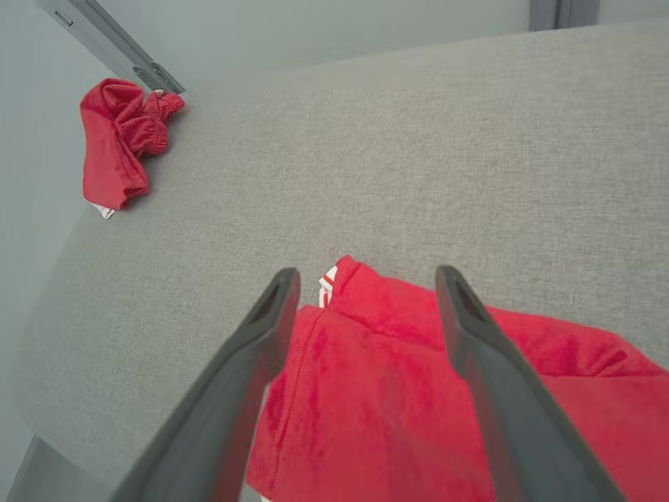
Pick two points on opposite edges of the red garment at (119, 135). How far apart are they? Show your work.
Physical size: about 16.7 cm
Endpoints: (92, 202), (139, 87)
Size in the image = sqrt((139 - 92)^2 + (202 - 87)^2) = 124 px
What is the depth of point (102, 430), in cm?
32.3
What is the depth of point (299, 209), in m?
0.313
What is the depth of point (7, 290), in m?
0.681
